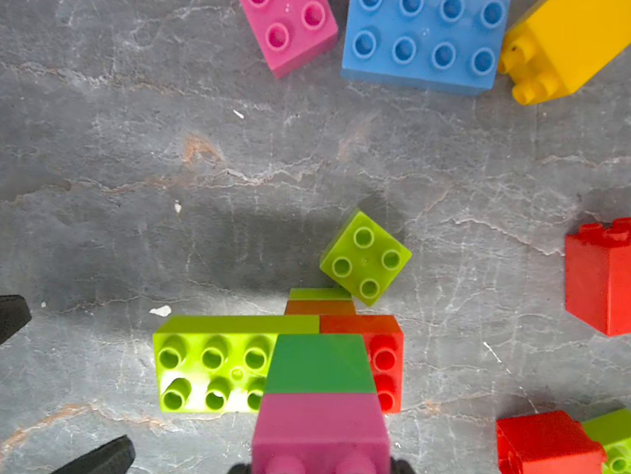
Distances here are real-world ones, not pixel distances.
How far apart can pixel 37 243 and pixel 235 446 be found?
0.493ft

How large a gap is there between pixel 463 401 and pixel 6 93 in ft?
0.909

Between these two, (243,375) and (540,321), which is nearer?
(243,375)

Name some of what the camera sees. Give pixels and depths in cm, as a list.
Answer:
- pink brick (321, 432): 8.7 cm

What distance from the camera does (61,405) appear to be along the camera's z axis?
0.697ft

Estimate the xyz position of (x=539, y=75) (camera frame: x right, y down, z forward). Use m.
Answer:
(0.089, -0.059, 0.153)

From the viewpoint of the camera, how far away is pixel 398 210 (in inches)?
7.42

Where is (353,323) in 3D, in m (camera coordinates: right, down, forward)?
(0.016, 0.034, 0.151)

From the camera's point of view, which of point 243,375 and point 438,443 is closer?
point 243,375

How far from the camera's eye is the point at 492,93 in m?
0.178

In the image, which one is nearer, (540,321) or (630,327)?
(630,327)

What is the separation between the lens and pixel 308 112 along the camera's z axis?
18.2cm

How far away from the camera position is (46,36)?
18.0 cm

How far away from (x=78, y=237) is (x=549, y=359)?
26.0 cm

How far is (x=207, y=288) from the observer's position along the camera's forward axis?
0.649ft

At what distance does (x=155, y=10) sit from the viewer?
0.177 meters

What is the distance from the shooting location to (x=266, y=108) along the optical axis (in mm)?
182

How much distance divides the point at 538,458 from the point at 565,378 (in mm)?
48
